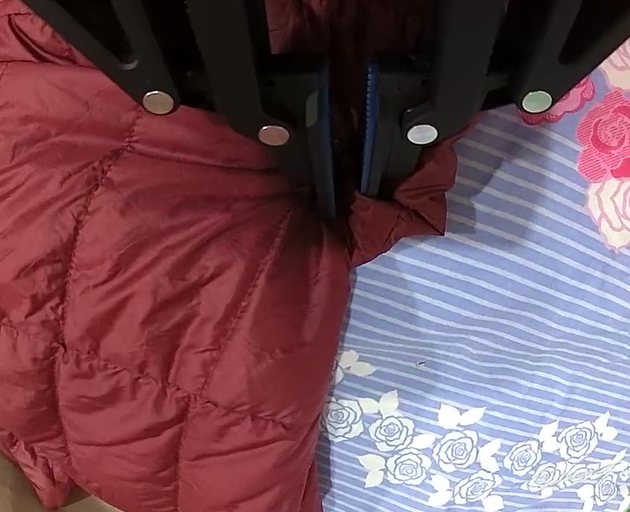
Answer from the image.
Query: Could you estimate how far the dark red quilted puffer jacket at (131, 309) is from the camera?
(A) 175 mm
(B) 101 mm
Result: (B)
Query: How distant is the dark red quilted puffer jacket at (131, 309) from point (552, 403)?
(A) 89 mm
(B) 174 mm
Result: (B)
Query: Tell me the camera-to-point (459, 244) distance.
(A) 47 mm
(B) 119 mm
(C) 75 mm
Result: (B)
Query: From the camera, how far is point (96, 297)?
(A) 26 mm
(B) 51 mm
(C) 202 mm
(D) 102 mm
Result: (D)
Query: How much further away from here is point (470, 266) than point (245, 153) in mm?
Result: 28 mm
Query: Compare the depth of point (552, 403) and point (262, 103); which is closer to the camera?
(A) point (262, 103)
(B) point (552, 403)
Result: (A)
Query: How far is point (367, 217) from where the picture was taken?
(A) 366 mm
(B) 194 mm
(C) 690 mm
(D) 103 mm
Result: (D)
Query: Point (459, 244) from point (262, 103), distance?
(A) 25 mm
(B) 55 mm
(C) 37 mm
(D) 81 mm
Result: (D)
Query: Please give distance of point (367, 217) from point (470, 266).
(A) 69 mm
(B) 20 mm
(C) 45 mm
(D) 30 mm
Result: (C)
